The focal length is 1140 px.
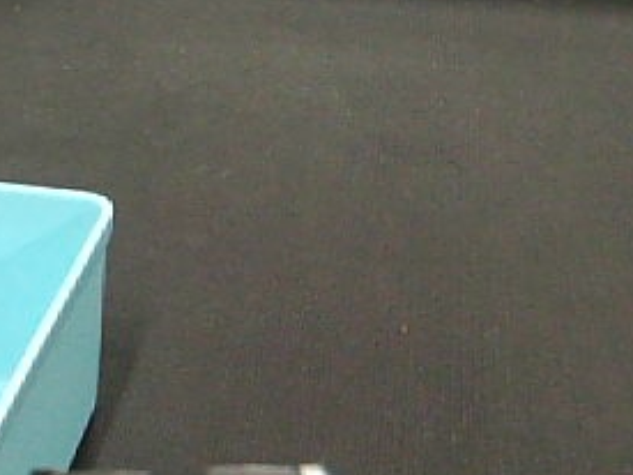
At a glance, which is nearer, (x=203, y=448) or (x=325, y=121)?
(x=203, y=448)

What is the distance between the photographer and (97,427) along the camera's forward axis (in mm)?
491

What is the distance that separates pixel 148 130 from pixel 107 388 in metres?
0.26

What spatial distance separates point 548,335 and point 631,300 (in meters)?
0.06

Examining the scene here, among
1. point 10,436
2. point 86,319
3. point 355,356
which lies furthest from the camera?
point 355,356

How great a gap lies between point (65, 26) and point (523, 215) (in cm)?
39.3

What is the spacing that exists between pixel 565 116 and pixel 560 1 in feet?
0.66

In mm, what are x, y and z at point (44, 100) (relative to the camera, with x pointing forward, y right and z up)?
(756, -183, 93)

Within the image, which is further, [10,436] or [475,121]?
[475,121]

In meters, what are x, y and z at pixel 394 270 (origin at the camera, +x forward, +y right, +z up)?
(0.609, 0.040, -0.018)

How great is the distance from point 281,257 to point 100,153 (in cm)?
15.7

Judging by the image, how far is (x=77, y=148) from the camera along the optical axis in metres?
0.70

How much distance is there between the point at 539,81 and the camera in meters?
0.82

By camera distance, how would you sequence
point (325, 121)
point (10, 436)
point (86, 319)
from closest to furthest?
point (10, 436), point (86, 319), point (325, 121)

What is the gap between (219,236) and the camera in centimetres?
62.8

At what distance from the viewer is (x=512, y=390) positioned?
534 mm

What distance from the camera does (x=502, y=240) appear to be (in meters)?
0.64

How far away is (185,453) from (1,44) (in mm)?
453

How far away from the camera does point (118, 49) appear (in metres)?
0.83

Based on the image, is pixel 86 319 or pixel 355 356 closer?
pixel 86 319

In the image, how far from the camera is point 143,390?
1.683 ft

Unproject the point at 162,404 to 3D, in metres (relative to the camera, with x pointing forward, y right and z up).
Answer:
(0.507, -0.069, -0.075)

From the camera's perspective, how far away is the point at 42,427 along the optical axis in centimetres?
40.1
